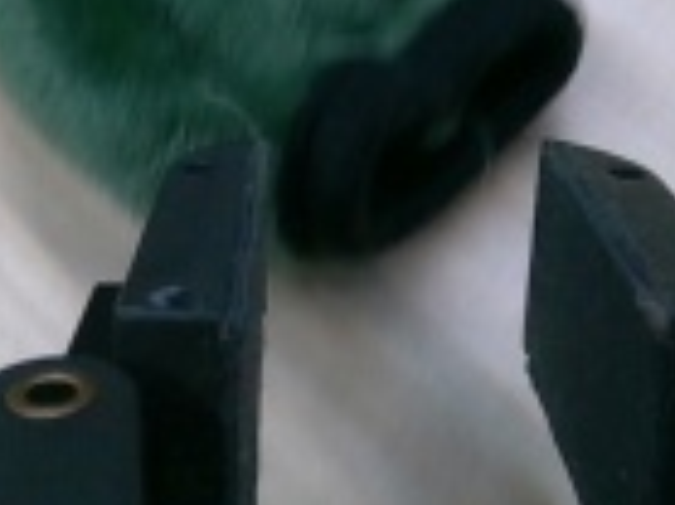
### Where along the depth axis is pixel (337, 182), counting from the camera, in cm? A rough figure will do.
Depth: 11 centimetres.

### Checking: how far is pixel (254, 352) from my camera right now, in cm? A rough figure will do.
Roughly 8 centimetres from the viewpoint.

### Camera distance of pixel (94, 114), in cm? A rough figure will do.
Roughly 12 centimetres.

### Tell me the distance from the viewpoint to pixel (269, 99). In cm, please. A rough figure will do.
It's about 13 centimetres away.

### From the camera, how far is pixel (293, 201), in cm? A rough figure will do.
11 centimetres, roughly.

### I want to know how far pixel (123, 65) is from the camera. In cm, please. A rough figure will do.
Estimated at 13 centimetres.

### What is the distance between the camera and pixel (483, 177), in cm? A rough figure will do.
That's 13 centimetres.

